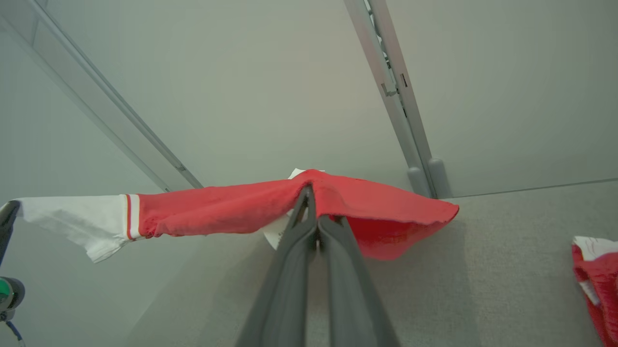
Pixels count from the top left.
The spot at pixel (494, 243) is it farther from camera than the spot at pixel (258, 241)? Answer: No.
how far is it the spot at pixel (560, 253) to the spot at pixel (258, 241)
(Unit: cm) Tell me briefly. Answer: roughly 48.3 cm
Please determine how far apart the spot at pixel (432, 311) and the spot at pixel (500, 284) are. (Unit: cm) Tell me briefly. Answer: Just about 8.1 cm.
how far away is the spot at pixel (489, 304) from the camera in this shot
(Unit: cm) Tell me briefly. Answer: I'd estimate 24.3 cm.
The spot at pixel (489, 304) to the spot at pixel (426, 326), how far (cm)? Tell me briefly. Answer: Somewhere around 7.0 cm.
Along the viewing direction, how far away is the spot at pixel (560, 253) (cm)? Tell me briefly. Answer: Roughly 25.0 cm.
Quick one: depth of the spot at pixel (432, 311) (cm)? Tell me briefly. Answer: It's 26.3 cm away.
